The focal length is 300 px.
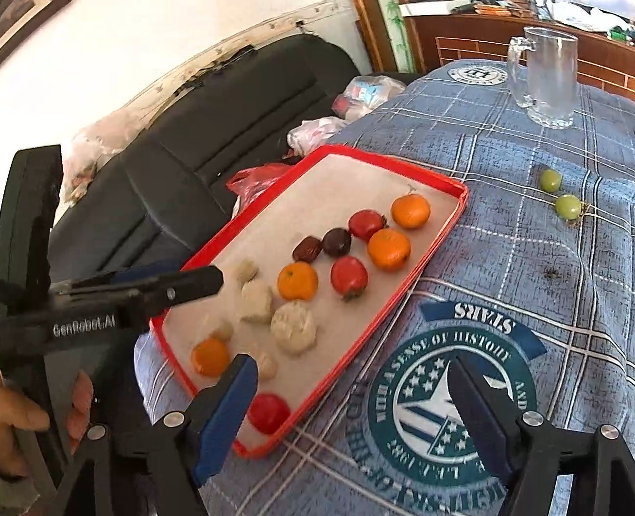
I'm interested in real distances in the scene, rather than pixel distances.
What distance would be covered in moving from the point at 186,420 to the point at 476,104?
1.756 ft

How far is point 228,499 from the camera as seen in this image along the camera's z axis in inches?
6.61

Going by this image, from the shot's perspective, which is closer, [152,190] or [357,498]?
[357,498]

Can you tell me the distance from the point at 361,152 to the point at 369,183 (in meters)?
0.039

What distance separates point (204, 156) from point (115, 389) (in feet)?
2.783

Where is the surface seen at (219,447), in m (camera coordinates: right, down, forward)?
(-0.031, 0.056, 0.073)

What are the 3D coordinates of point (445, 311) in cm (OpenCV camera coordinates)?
(9.9, 4.1, 21.4)

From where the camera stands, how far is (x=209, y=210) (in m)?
0.934

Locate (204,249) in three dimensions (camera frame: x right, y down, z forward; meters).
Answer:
(-0.126, -0.011, 0.318)

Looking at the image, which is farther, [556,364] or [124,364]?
[124,364]

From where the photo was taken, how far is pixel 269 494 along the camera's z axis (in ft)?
0.537

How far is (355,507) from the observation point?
5.69 inches

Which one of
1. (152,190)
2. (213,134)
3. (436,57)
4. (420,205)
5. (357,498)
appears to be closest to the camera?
(357,498)

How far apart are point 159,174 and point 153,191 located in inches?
2.31

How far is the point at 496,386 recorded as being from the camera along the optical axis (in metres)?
0.164

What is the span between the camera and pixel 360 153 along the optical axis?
0.337m

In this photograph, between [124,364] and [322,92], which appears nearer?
[124,364]

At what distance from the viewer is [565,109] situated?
10.95 inches

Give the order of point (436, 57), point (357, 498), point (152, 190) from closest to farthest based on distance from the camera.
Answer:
point (357, 498) < point (152, 190) < point (436, 57)

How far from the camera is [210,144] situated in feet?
3.007

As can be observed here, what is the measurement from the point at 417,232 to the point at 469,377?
19.6cm

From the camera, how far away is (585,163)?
0.811 feet

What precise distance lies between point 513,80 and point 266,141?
33.97 inches
